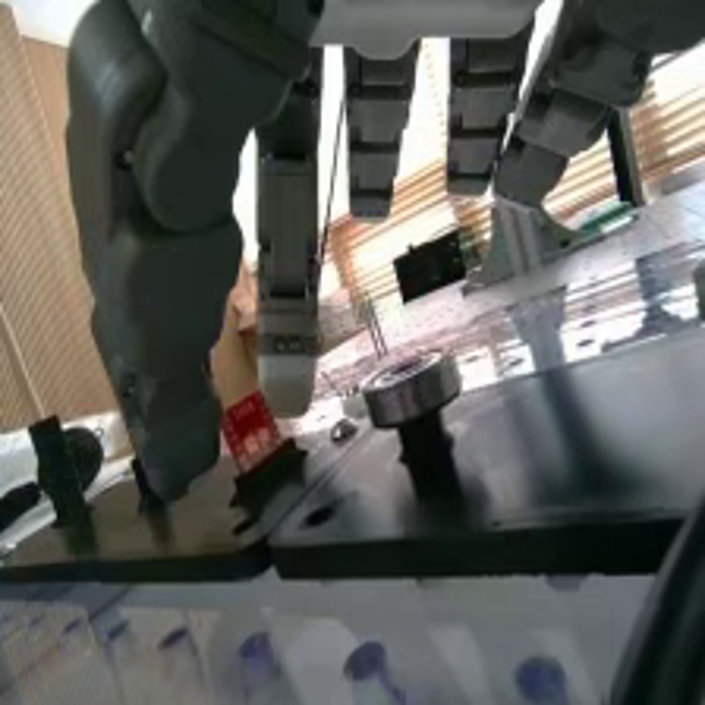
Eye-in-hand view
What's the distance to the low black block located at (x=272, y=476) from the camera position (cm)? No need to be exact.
14 centimetres.

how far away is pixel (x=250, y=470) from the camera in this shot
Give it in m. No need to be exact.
0.14 metres.

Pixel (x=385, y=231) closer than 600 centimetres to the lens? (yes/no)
Yes.

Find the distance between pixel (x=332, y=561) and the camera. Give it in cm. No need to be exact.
9 centimetres.

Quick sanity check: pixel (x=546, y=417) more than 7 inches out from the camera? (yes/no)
No.

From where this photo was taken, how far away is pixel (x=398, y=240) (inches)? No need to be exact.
110 inches.

